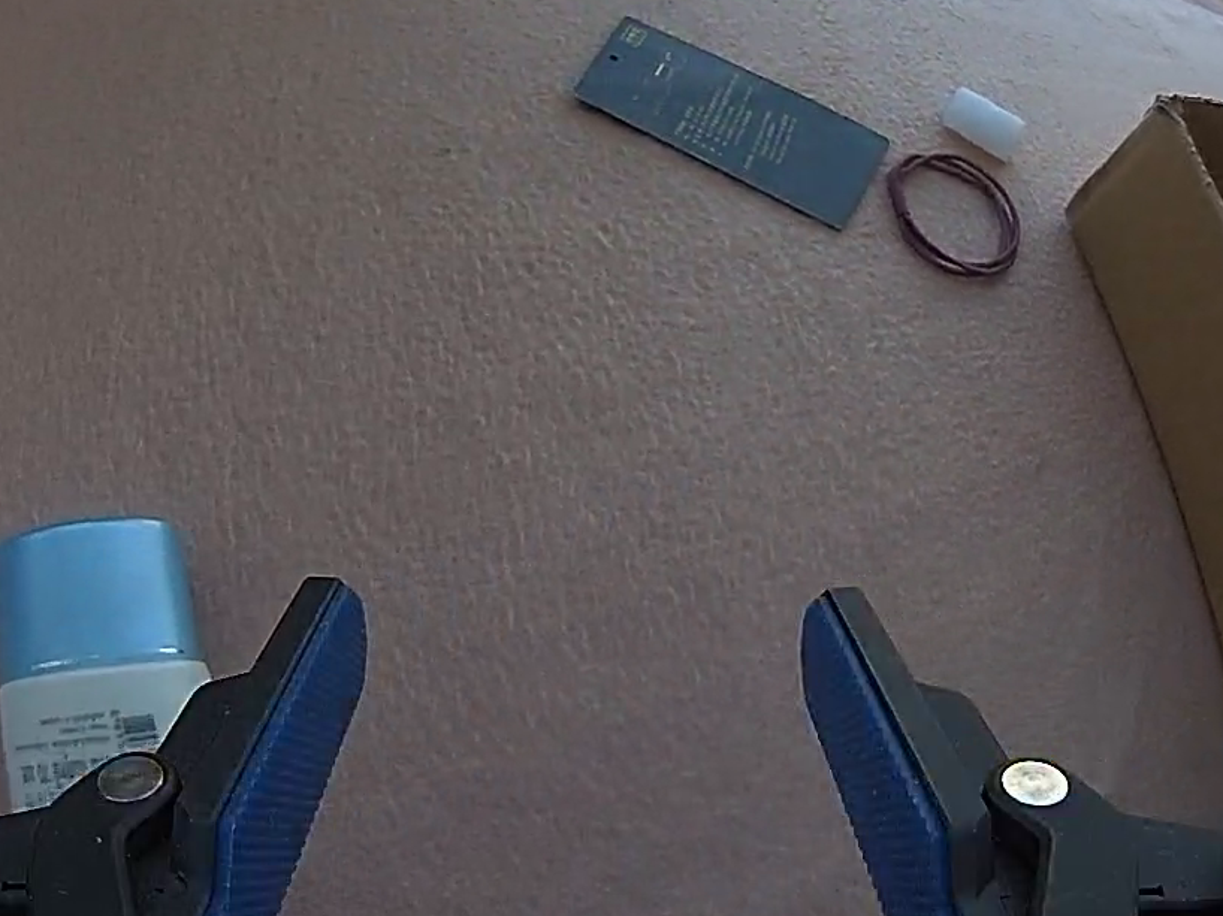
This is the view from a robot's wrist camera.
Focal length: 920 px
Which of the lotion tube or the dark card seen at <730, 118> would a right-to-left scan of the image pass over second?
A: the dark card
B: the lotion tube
B
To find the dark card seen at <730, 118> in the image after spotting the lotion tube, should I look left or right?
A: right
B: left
A
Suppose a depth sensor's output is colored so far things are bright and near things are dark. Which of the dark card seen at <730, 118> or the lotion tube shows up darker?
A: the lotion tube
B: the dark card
A
